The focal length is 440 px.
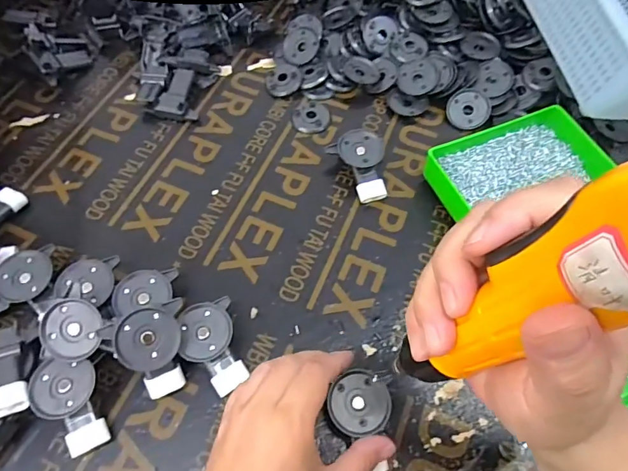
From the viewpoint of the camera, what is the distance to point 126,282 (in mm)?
344

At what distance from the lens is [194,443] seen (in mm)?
314

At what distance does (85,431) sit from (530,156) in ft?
1.432

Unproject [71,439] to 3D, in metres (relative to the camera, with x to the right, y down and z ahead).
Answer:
(-0.167, 0.140, 0.304)

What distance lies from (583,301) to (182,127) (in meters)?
0.413

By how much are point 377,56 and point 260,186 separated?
0.211m

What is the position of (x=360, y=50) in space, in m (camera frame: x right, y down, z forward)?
(0.052, -0.208, 0.497)

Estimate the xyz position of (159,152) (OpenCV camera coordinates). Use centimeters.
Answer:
(-15.5, -8.3, 44.4)

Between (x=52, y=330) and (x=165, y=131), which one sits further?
(x=165, y=131)

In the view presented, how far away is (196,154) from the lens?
1.455 ft

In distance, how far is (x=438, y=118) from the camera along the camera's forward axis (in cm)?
47.2

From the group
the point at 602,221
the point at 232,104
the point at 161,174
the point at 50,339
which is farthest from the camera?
the point at 232,104

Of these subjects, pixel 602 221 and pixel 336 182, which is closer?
pixel 602 221

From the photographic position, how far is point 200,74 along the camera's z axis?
48.4 centimetres

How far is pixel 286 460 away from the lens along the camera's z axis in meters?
0.241

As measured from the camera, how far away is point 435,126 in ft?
1.527

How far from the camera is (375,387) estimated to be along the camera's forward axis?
1.028 feet

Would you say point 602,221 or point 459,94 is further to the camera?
point 459,94

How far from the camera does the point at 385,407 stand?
1.006ft

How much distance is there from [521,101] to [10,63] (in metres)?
0.550

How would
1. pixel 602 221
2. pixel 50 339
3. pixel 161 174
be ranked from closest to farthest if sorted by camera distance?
1. pixel 602 221
2. pixel 50 339
3. pixel 161 174

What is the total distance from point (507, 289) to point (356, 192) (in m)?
0.260

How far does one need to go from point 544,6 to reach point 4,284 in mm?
566
